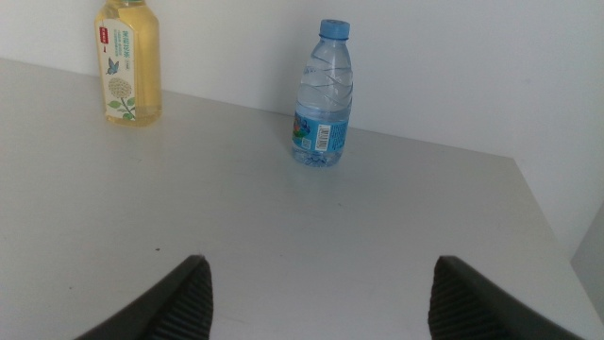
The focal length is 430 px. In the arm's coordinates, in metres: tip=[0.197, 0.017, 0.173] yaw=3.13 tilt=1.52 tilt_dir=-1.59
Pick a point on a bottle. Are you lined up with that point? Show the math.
Bottle: pixel (324, 103)
Going straight down, the gripper lands: below the image
Error right in the image ≈ 0.024 m
Error up in the image ≈ 0.379 m
Image right, in the arm's axes = (cos(yaw), sin(yaw)) = (cos(3.13), sin(3.13)) = (-1.000, 0.012)
Image up, in the arm's axes = (-sin(yaw), cos(yaw)) = (-0.012, -1.000)
Move = error right · image right + error up · image up = 0.024 · (-1.000, 0.012) + 0.379 · (-0.012, -1.000) = (-0.029, -0.379) m
New position = tip + move = (0.197, 0.017) + (-0.029, -0.379) = (0.168, -0.362) m
Length of the move = √((-0.029)² + (-0.379)²) = 0.380 m
Lined up (within 0.02 m)? 0.380 ≥ 0.02, so no
